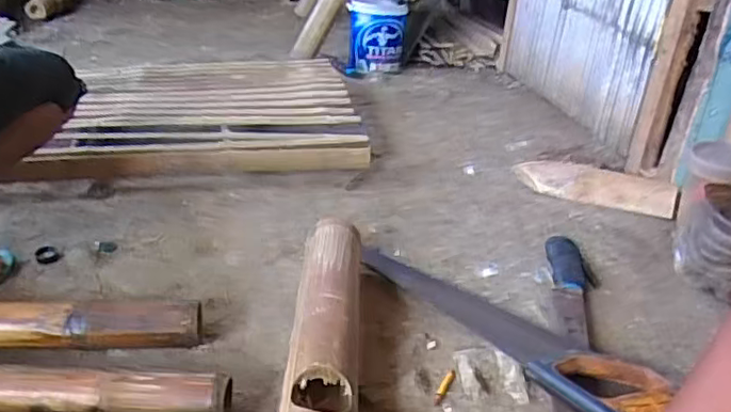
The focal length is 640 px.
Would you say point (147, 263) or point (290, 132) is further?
point (290, 132)

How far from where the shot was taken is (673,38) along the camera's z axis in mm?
1236

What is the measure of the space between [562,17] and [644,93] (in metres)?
0.43

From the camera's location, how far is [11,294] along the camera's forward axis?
2.828 ft

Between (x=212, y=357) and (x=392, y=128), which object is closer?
(x=212, y=357)

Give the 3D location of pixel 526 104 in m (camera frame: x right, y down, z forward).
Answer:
(0.442, -0.279, 1.753)

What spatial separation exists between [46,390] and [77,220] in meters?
0.45

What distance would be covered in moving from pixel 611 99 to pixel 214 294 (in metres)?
0.99

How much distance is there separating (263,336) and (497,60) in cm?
150.1

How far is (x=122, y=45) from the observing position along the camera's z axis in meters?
2.25

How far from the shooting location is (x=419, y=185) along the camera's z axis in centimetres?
126.0

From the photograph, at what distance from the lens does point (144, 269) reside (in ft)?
3.05

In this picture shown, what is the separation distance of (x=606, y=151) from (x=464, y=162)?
1.093 ft

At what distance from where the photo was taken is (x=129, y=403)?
0.65 meters

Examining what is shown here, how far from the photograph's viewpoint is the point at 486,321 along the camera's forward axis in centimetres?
83.8

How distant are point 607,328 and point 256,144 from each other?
0.72 meters

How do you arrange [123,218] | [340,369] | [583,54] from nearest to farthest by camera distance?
[340,369], [123,218], [583,54]

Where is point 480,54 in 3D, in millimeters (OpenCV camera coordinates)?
(373, -491, 2087)

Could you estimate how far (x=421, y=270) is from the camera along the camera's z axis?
3.125 ft

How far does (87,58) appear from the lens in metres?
2.06

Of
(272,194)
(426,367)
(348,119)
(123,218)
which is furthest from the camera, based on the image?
(348,119)

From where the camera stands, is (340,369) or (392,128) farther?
(392,128)

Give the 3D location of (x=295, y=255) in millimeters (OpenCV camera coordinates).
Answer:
(-106, 75, 974)
